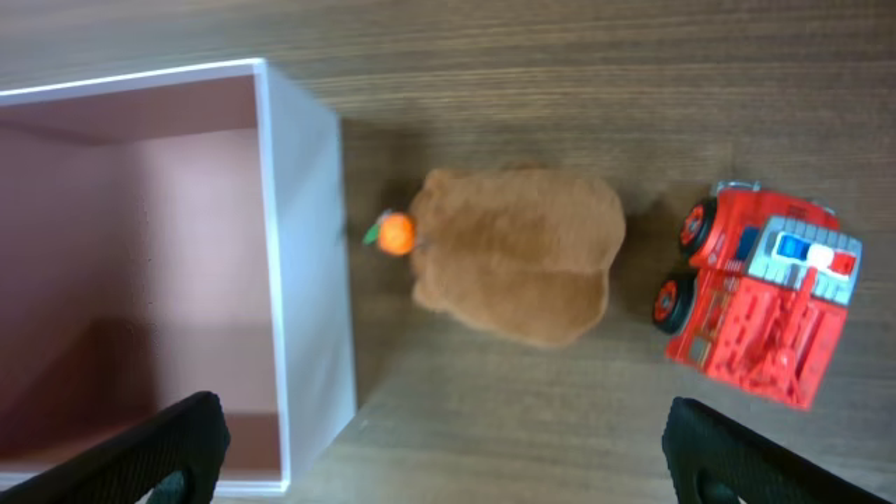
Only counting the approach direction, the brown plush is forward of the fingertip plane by 10.7 centimetres.
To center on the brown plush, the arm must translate right.
